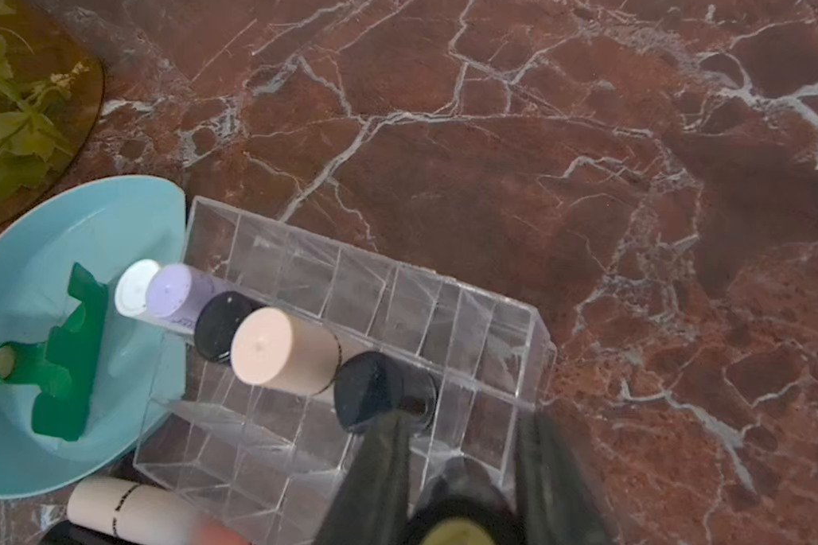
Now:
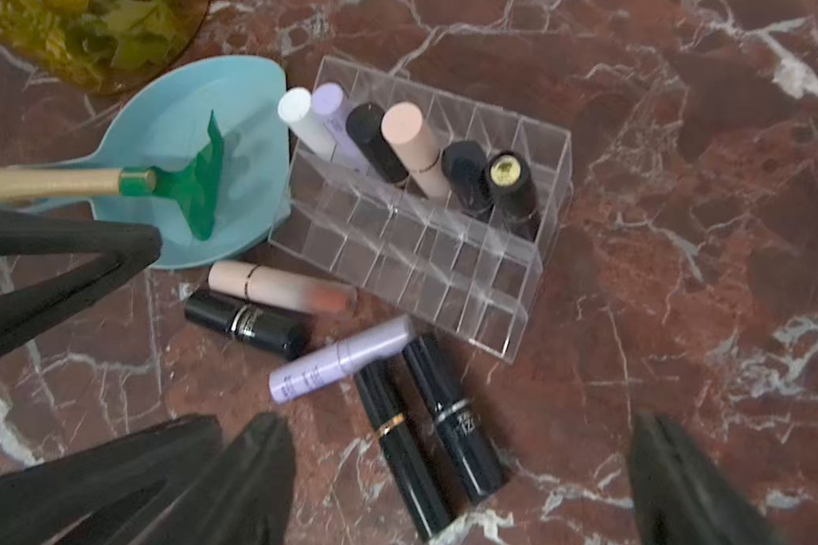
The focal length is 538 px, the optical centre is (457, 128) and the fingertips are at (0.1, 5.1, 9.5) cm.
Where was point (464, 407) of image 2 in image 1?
out of view
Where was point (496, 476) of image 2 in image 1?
out of view
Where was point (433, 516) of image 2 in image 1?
out of view
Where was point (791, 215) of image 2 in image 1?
out of view
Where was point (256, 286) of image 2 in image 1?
[128, 521]
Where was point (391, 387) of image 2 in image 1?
out of view
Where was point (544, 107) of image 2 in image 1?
[511, 223]
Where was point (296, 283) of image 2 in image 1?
[180, 517]
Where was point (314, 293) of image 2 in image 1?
[204, 531]
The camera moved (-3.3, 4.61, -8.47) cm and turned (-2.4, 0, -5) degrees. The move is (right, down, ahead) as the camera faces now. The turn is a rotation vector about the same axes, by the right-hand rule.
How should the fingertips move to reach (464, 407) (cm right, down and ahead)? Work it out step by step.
Same point in image 1: out of view, so can't triangulate
Estimated depth ≈ 26.4 cm
Right of the camera ≈ 0.3 cm
Down from the camera ≈ 12.8 cm
Offset = (right, down, depth) - fingertips = (0.3, 12.8, 26.4) - (0.1, 5.1, 9.5) = (0.2, 7.7, 16.9) cm
Between the fingers? no
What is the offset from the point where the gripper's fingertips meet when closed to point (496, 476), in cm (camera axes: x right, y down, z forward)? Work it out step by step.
Same point in image 1: out of view, so can't triangulate
Estimated depth ≈ 25.0 cm
Right of the camera ≈ 1.8 cm
Down from the camera ≈ 15.1 cm
Offset = (right, down, depth) - fingertips = (1.8, 15.1, 25.0) - (0.1, 5.1, 9.5) = (1.7, 10.0, 15.5) cm
Between the fingers? no
